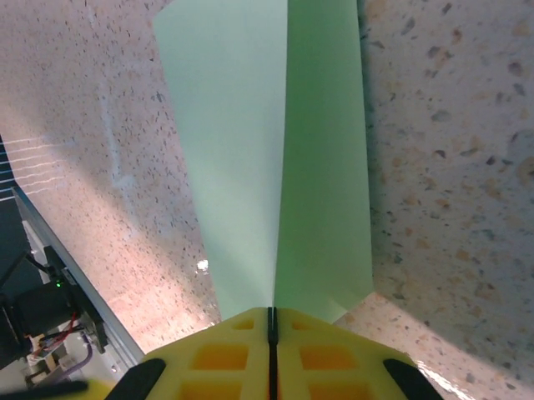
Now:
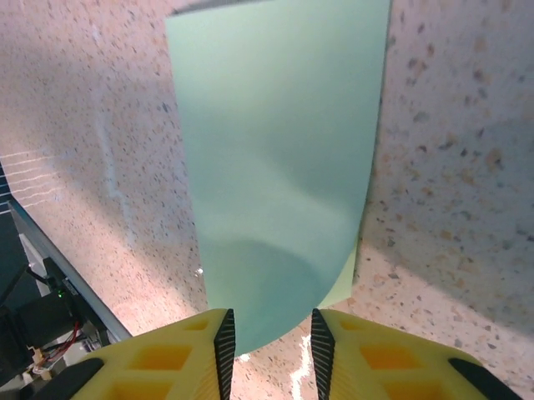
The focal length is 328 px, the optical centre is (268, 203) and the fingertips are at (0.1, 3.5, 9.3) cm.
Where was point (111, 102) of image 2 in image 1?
[106, 90]
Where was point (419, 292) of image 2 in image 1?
[427, 317]
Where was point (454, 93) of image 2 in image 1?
[483, 89]
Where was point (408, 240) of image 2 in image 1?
[418, 258]
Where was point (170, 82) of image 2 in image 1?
[162, 69]
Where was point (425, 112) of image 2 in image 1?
[447, 111]
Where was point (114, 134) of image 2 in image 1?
[109, 124]
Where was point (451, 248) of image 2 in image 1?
[469, 271]
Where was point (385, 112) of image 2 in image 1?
[398, 109]
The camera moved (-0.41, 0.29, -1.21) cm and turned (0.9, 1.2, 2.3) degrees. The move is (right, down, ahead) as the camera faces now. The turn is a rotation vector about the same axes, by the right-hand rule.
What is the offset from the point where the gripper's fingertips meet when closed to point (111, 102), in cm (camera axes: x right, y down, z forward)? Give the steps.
In image 1: (106, 90)
Lens distortion: small
Without the rotation = (106, 90) rotated by (-0.9, -1.2, -2.3) degrees = (94, 101)
Parallax in x = 94 - 111 = -17 px
Pixels from centre = 94 - 268 = -174 px
Depth = (focal length * move right - pixels from centre * move ahead) / parallax = (328 * (-0.41) - (-174) * (-1.21)) / (-17) = (-134.48 - 210.54) / (-17) = -345.02 / (-17) = 20.3 cm
Right of the camera = (x - centre x) * depth / focal length = (111 - 268) * 20.3 / 328 = -9.7 cm
Down from the camera = (y - centre y) * depth / focal length = (102 - 203) * 20.3 / 328 = -6.3 cm
From the fingertips = (right, down, depth) - fingertips = (-9.7, -6.3, 20.3) - (0.1, 3.5, 9.3) = (-9.8, -9.8, 11.0) cm
Would closing now pinch that exact spot? no
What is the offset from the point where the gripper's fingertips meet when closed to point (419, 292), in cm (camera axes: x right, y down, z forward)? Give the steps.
In image 1: (427, 317)
Lens distortion: small
Without the rotation = (427, 317) rotated by (-0.9, -1.2, -2.3) degrees = (424, 315)
Parallax in y = 315 - 292 = 23 px
Pixels from centre = 315 - 203 = 112 px
Depth = (focal length * move down - pixels from centre * move ahead) / parallax = (328 * 0.29 - 112 * (-1.21)) / 23 = (95.12 - (-135.52)) / 23 = 230.64 / 23 = 10.0 cm
Right of the camera = (x - centre x) * depth / focal length = (419 - 268) * 10.0 / 328 = 4.6 cm
Down from the camera = (y - centre y) * depth / focal length = (292 - 203) * 10.0 / 328 = 2.7 cm
From the fingertips = (right, down, depth) - fingertips = (4.6, 2.7, 10.0) - (0.1, 3.5, 9.3) = (4.5, -0.8, 0.7) cm
Would closing now pinch that exact spot? maybe
